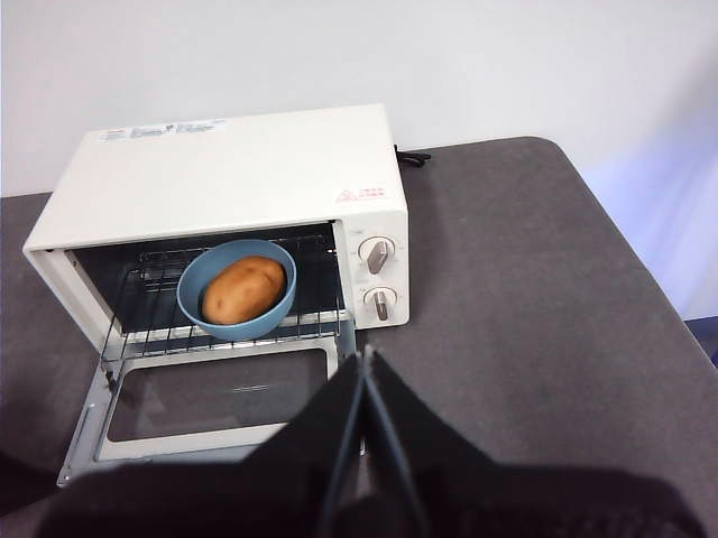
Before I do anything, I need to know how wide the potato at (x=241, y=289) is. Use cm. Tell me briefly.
Measured across, the potato at (x=241, y=289) comes to 5.9 centimetres.
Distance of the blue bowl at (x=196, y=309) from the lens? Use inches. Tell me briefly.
The distance from the camera to the blue bowl at (x=196, y=309) is 20.3 inches.
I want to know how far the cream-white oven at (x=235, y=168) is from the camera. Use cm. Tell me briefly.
From the lens, the cream-white oven at (x=235, y=168) is about 53.1 centimetres away.
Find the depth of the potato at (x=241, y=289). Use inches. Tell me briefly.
Along the camera's viewing axis, the potato at (x=241, y=289) is 19.6 inches out.
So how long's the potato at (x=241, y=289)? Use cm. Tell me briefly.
The maximum extent of the potato at (x=241, y=289) is roughly 9.1 centimetres.
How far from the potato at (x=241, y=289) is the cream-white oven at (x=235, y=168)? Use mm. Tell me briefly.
The cream-white oven at (x=235, y=168) and the potato at (x=241, y=289) sit about 131 millimetres from each other.
